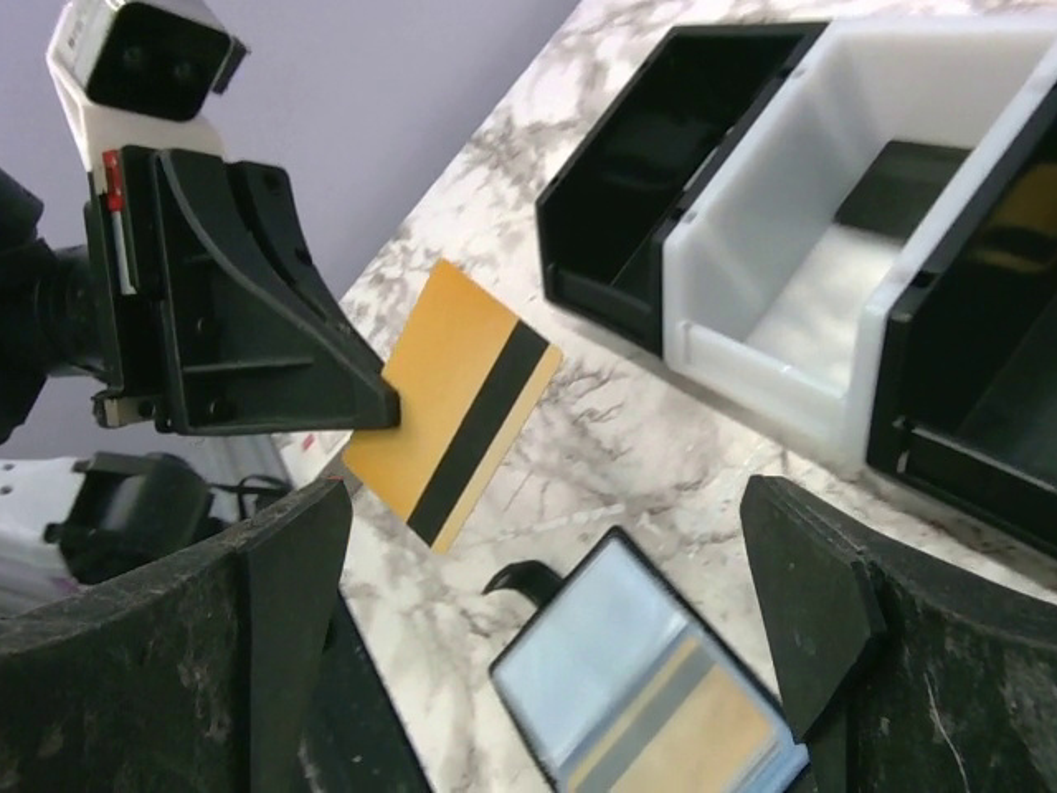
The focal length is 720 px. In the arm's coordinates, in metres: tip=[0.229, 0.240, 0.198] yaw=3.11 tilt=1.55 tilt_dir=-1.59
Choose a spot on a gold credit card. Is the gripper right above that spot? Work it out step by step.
Gold credit card: at (469, 367)
Where the gripper would land: (846, 691)
Gap right in the picture ≈ -0.044 m
Gap up in the picture ≈ 0.068 m
Picture right, in the arm's axes = (cos(yaw), sin(yaw)) = (cos(3.11), sin(3.11)) = (-1.000, 0.032)
Picture up, in the arm's axes = (-sin(yaw), cos(yaw)) = (-0.032, -1.000)
Move = gap right × picture right + gap up × picture up = -0.044 × (-1.000, 0.032) + 0.068 × (-0.032, -1.000) = (0.042, -0.069) m
Goal = tip + move = (0.229, 0.240) + (0.042, -0.069) = (0.271, 0.171) m
Length of the move = √(0.042² + (-0.069)²) = 0.081 m
Lined up (within 0.02 m)? 0.081 ≥ 0.02, so no
